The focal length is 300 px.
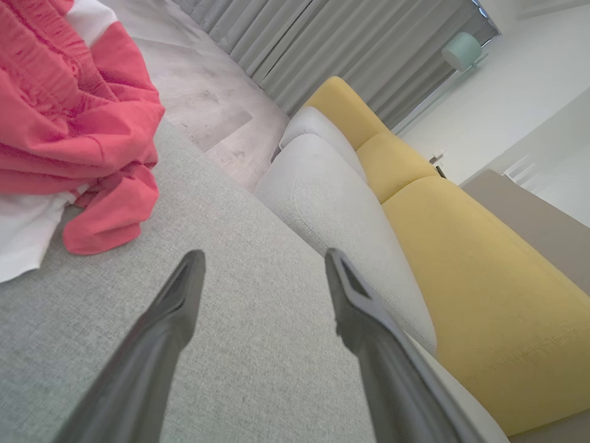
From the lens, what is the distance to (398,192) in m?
1.716

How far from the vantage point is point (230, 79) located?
2.603 metres

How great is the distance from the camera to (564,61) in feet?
6.544

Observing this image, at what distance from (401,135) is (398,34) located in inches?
40.39

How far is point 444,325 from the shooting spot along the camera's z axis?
2.929 ft

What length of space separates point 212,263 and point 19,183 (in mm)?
144

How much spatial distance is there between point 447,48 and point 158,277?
3.422 metres

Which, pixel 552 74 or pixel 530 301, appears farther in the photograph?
pixel 552 74

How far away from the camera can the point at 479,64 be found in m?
3.024

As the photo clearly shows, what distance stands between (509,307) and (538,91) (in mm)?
1799

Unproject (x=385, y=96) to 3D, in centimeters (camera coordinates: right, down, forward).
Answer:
(98.4, -138.1, 348.3)

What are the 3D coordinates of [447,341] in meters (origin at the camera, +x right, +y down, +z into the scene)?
(0.418, 0.330, 0.849)

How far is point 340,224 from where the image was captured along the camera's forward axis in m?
0.727

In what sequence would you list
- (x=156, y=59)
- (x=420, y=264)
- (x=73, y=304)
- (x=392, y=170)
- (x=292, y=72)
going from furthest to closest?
(x=292, y=72)
(x=392, y=170)
(x=156, y=59)
(x=420, y=264)
(x=73, y=304)

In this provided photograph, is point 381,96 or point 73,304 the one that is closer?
point 73,304

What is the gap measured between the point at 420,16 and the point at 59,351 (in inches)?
154.86

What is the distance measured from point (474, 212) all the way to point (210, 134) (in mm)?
1203

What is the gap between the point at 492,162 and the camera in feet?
6.035

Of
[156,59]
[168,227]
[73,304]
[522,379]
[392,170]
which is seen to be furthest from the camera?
[392,170]

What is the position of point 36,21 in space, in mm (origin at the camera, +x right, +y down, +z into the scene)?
(-142, -111, 150)

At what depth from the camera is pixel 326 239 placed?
25.97 inches

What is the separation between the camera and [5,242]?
0.134 m

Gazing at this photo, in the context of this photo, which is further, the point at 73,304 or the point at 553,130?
the point at 553,130
